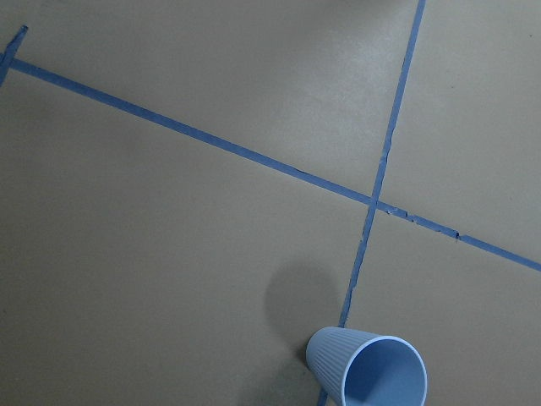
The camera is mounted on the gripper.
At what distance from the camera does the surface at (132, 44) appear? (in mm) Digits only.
391

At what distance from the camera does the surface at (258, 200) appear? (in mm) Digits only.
418

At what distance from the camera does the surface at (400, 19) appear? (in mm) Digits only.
496

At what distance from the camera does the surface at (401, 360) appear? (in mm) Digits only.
361

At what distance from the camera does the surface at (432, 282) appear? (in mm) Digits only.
478

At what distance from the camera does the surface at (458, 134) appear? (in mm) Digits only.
509

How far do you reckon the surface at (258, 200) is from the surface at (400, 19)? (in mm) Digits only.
300

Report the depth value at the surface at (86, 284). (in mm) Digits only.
361

